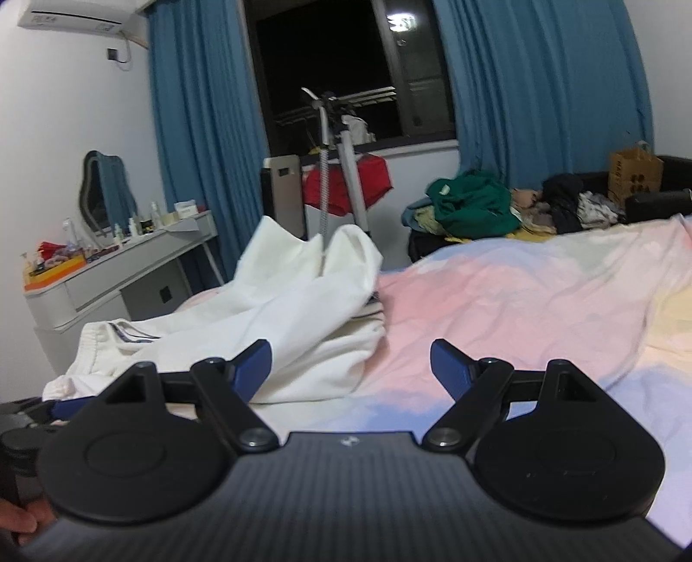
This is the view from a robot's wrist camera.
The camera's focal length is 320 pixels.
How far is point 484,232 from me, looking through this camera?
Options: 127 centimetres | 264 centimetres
127 centimetres
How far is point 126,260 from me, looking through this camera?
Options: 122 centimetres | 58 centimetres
122 centimetres
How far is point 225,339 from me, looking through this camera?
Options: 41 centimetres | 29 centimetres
41 centimetres
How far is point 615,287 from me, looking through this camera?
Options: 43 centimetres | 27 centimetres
43 centimetres
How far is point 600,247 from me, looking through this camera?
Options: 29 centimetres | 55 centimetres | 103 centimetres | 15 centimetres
55 centimetres
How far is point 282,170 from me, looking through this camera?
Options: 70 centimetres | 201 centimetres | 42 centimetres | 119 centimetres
119 centimetres
